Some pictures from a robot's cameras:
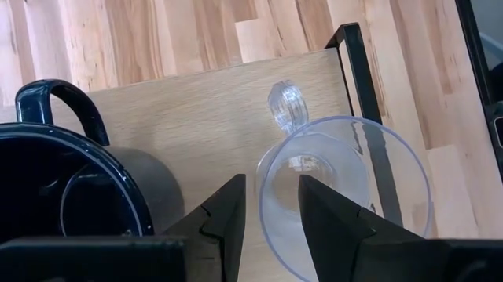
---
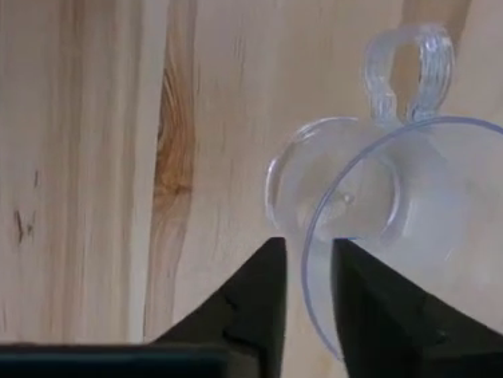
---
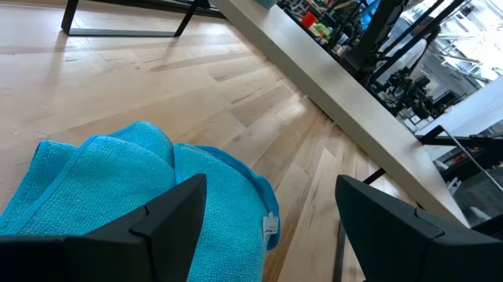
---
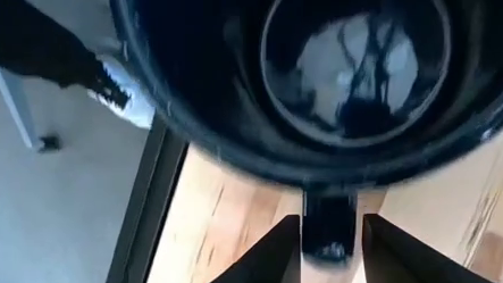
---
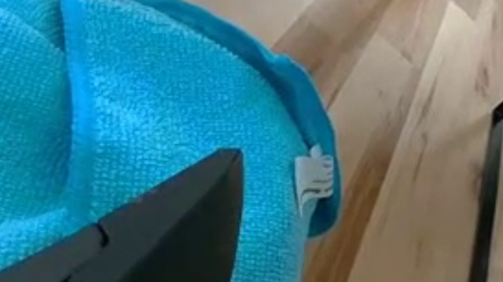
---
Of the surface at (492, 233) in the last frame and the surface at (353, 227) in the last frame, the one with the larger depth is the surface at (492, 233) in the last frame.
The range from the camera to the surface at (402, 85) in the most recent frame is 0.382 m.
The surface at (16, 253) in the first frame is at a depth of 0.035 m.
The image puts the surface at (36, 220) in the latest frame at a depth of 0.184 m.
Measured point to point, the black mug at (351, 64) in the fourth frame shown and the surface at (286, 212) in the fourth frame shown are 0.072 m apart.
